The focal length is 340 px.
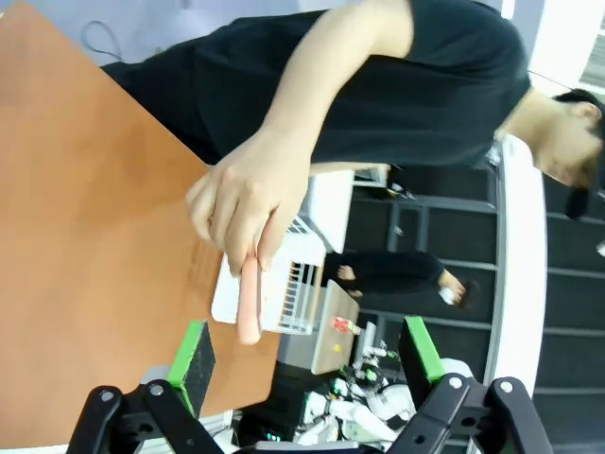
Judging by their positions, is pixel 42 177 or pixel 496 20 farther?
pixel 496 20

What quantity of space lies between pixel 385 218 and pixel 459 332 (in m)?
1.959

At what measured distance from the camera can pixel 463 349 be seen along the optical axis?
4.065 m

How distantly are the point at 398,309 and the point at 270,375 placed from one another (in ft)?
11.837

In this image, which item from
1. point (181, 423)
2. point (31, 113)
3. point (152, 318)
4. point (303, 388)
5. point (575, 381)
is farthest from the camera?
point (575, 381)

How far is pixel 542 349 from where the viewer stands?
380.9 centimetres

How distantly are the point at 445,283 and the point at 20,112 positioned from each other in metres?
2.245

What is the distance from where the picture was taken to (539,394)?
3.610 metres

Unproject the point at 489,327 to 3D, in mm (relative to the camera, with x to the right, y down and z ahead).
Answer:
(2541, 1294, 4061)

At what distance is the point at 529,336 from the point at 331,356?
3506 mm

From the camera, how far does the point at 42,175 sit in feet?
1.190

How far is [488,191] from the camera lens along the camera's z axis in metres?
4.711

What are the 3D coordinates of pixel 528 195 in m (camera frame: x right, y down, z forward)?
(3.499, -0.571, 4.472)

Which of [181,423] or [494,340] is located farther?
[494,340]

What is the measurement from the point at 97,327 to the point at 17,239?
0.202 m

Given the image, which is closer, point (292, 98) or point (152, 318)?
point (292, 98)

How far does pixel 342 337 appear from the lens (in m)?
2.358

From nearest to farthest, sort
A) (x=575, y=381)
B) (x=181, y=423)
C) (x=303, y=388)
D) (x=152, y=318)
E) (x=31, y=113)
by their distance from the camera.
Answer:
(x=181, y=423) < (x=31, y=113) < (x=152, y=318) < (x=303, y=388) < (x=575, y=381)

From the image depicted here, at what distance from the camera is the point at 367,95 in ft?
1.880

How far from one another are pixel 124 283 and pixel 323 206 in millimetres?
1103

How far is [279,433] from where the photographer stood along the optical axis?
2.043 meters

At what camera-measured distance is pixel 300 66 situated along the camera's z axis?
404mm

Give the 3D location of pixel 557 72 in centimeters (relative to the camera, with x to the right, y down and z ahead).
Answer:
(307.0, -192.3, 297.5)
